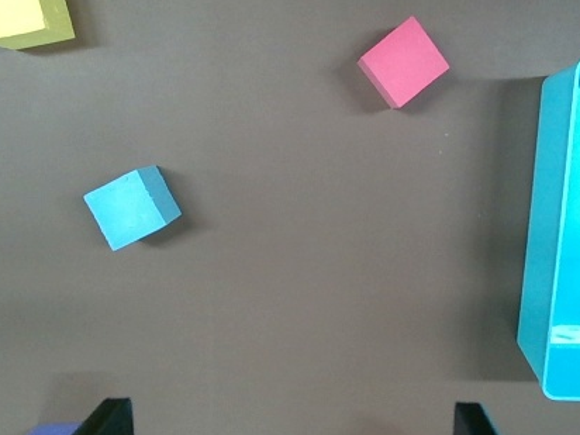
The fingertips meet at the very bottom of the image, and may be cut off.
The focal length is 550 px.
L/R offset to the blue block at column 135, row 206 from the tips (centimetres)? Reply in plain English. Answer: Best guess: 17.6 centimetres left.
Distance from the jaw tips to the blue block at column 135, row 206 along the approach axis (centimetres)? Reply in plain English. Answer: It's 36.5 centimetres.
